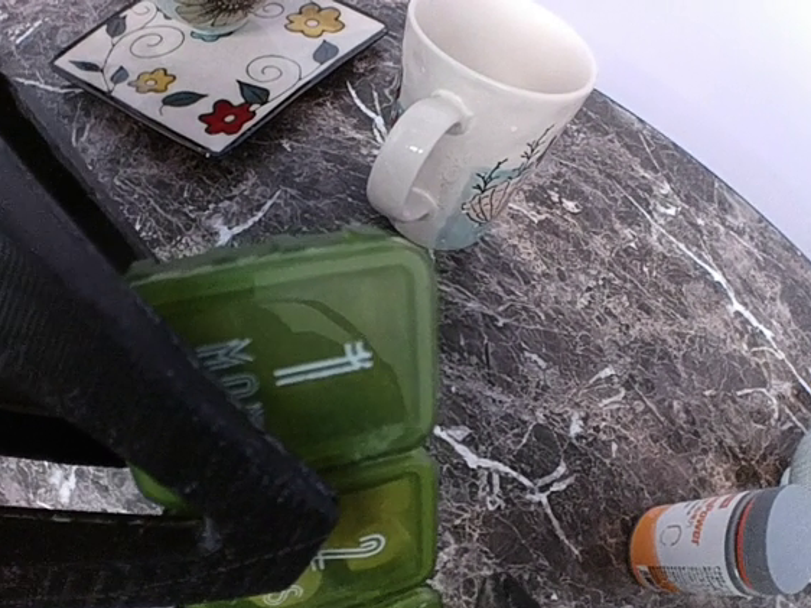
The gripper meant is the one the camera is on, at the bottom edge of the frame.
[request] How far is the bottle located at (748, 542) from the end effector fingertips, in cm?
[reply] 18.6 cm
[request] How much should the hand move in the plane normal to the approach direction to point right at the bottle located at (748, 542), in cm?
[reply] 17.2 cm right, 5.7 cm down
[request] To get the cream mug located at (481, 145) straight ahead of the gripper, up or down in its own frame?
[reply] Up
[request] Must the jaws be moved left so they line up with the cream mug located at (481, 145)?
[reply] Nope
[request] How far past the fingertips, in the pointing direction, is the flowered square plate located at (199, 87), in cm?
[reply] 30.8 cm
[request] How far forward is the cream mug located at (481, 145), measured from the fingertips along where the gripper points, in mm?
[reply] 159 mm
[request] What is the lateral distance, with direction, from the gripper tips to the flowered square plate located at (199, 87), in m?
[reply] 0.116 m left
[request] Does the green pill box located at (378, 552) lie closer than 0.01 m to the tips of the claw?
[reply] Nope
